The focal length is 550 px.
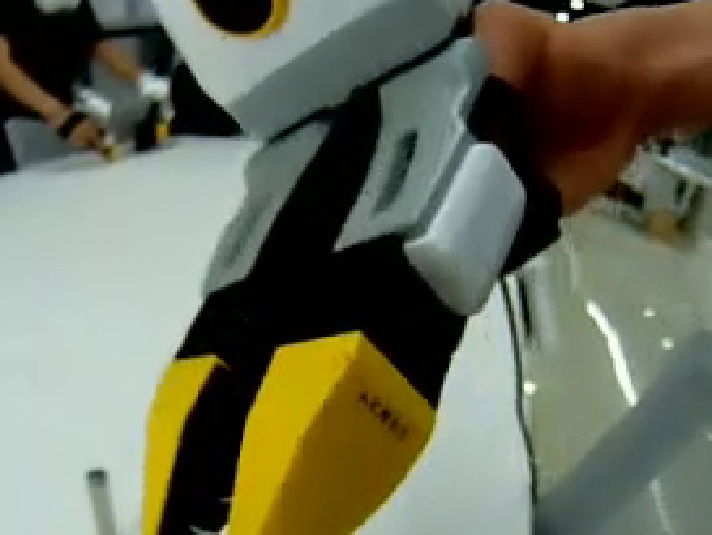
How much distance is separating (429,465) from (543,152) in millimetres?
249

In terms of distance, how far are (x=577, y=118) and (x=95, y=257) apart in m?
0.640

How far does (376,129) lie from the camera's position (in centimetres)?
14.5

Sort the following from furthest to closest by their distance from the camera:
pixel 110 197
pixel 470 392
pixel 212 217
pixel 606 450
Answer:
1. pixel 110 197
2. pixel 212 217
3. pixel 470 392
4. pixel 606 450

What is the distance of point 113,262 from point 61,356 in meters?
0.247

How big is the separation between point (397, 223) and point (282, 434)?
43mm

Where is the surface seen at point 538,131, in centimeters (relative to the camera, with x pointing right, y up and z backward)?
(6.1, 4.5, -17.3)

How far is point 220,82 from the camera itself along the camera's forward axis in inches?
5.96

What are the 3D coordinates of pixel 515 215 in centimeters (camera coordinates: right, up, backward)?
(3.4, 1.2, -11.5)

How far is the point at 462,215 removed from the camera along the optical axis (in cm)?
10.3

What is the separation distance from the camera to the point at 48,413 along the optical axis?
350mm

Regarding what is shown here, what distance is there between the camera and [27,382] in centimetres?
38.1

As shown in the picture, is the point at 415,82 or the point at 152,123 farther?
the point at 152,123

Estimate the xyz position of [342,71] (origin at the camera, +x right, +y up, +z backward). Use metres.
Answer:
(-0.001, 0.052, -0.142)

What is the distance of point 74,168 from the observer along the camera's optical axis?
125.9cm

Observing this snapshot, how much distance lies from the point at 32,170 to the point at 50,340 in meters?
1.033

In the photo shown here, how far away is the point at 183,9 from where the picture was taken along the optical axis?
135 mm

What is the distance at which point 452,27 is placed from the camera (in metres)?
0.133

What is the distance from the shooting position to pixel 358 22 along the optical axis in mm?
129

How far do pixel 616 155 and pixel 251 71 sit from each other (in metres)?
0.131

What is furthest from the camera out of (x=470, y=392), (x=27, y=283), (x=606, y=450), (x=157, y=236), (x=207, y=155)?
(x=207, y=155)

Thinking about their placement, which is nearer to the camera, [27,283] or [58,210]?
[27,283]

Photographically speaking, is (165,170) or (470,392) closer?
(470,392)
